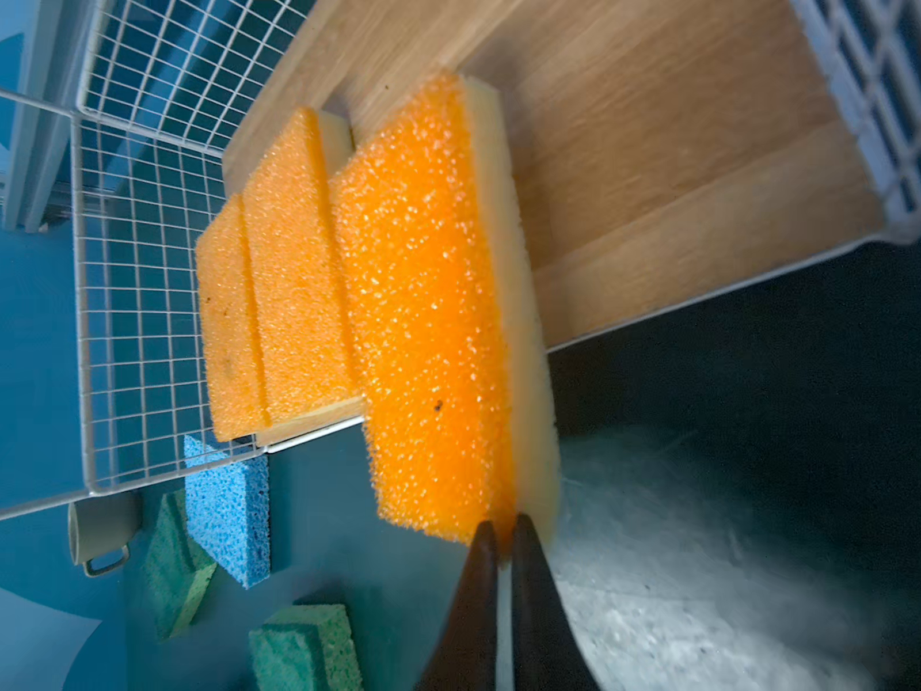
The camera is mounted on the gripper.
**Would the blue sponge at [227, 493] remain out ahead of the end effector after it moves 0.05 metres forward? Answer in JSON.**
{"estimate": true}

**Would the wooden plank at [691, 176] remain out ahead of the end effector after it moves 0.077 metres forward? Answer in JSON.**
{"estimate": false}

**Would the green sponge at [181, 567] remain out ahead of the end effector after it moves 0.2 metres forward? Answer in JSON.**
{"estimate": false}

